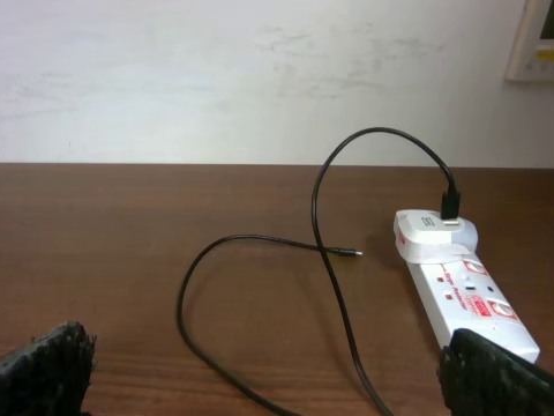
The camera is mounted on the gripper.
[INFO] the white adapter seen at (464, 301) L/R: right
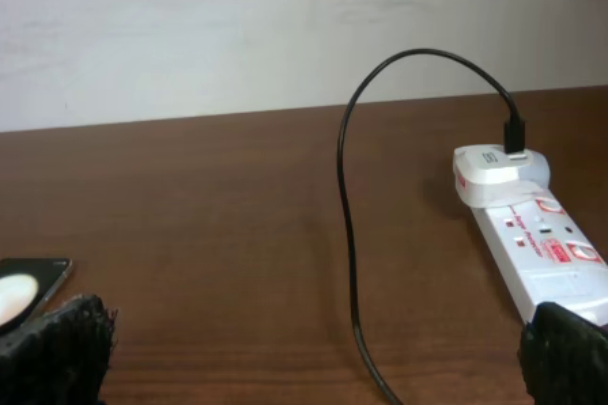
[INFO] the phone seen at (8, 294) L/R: left
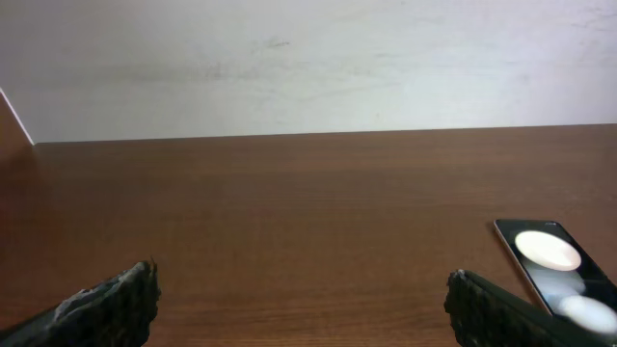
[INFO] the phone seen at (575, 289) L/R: right
